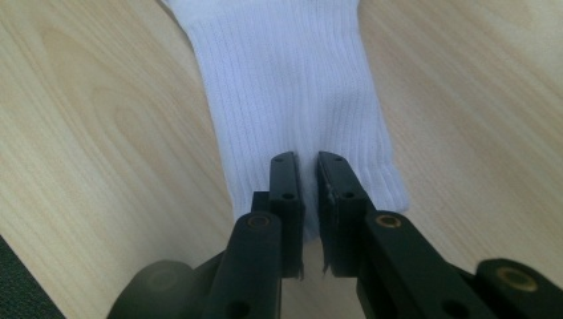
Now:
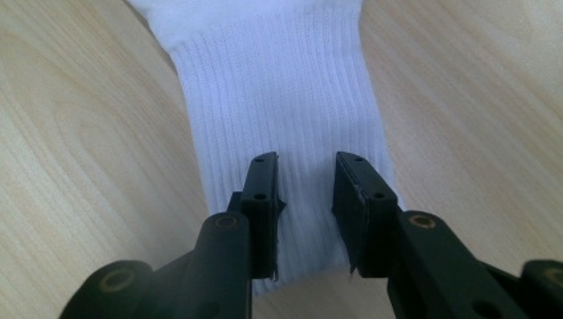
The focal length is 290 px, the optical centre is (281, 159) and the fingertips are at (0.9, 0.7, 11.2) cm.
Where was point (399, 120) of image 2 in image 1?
[407, 102]
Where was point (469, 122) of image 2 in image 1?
[474, 103]
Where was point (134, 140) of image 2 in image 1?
[164, 121]
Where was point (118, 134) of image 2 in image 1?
[149, 117]
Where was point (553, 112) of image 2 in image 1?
[553, 93]
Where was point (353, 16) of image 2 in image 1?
[352, 3]
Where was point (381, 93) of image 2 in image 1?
[391, 78]
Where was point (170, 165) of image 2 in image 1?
[196, 145]
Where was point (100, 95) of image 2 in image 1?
[133, 81]
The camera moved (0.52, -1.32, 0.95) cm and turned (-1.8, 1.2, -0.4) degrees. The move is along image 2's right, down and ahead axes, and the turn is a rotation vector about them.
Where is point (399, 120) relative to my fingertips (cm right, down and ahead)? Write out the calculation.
Match in image 1: (407, 102)
Lens distortion: small
Corrected for the turn = (407, 102) rotated by (1.8, -1.2, 0.4) degrees = (401, 94)
Parallax in y = 94 - 120 = -26 px
Pixels from centre = 94 - 159 = -65 px
Depth = (focal length · move down - pixels from centre · move ahead) / parallax = (290 · (-1.32) - (-65) · 0.95) / (-26) = (-382.8 - (-61.75)) / (-26) = -321.05 / (-26) = 12.3 cm
Right of the camera = (x - centre x) · depth / focal length = (399 - 281) · 12.3 / 290 = 5.0 cm
Down from the camera = (y - centre y) · depth / focal length = (120 - 159) · 12.3 / 290 = -1.7 cm
Offset = (right, down, depth) - fingertips = (5.0, -1.7, 12.3) - (0.9, 0.7, 11.2) = (4.1, -2.4, 1.1) cm
Would closing now pinch that exact spot? no
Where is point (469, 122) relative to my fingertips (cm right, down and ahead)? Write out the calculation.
Match in image 1: (474, 103)
Lens distortion: small
Corrected for the turn = (474, 103) rotated by (1.8, -1.2, 0.4) degrees = (467, 96)
Parallax in y = 96 - 122 = -26 px
Pixels from centre = 96 - 159 = -63 px
Depth = (focal length · move down - pixels from centre · move ahead) / parallax = (290 · (-1.32) - (-63) · 0.95) / (-26) = (-382.8 - (-59.85)) / (-26) = -322.95 / (-26) = 12.4 cm
Right of the camera = (x - centre x) · depth / focal length = (469 - 281) · 12.4 / 290 = 8.0 cm
Down from the camera = (y - centre y) · depth / focal length = (122 - 159) · 12.4 / 290 = -1.6 cm
Offset = (right, down, depth) - fingertips = (8.0, -1.6, 12.4) - (0.9, 0.7, 11.2) = (7.1, -2.3, 1.2) cm
Would closing now pinch that exact spot? no
